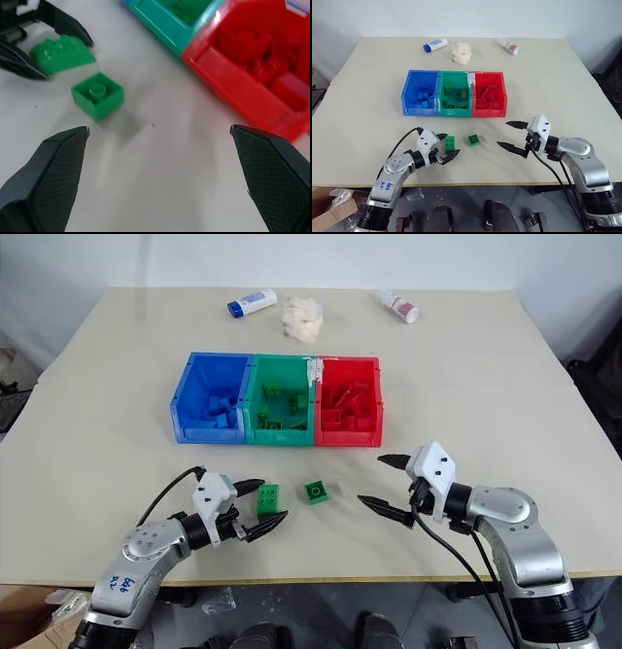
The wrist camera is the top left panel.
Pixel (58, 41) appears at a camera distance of 8.3 inches.
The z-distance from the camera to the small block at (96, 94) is 6.7 inches.
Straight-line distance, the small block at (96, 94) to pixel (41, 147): 4.0 inches.
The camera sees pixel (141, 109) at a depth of 7.9 inches.
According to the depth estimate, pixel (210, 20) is 7.6 inches from the camera.
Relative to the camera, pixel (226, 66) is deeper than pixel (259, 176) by 4.1 inches.
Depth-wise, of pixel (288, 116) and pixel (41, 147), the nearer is pixel (41, 147).
